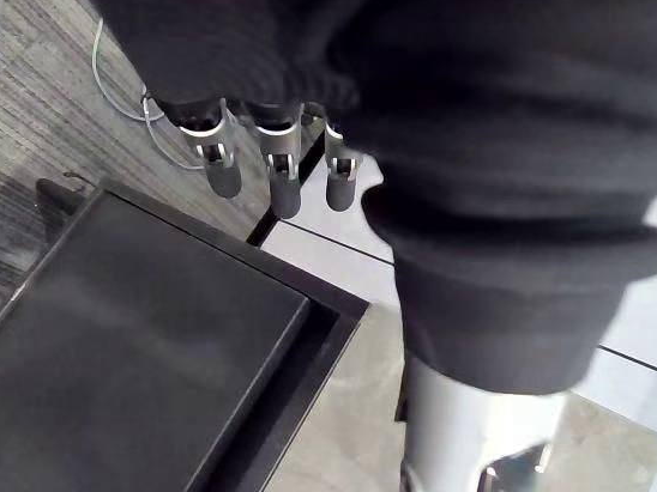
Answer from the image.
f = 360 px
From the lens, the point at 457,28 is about 0.039 meters away.
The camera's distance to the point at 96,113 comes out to 0.600 meters.
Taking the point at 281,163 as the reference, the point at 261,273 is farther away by 0.109 meters.
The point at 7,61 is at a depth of 0.499 meters.
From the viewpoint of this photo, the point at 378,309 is 0.213 meters away.
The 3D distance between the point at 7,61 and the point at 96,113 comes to 0.122 meters.
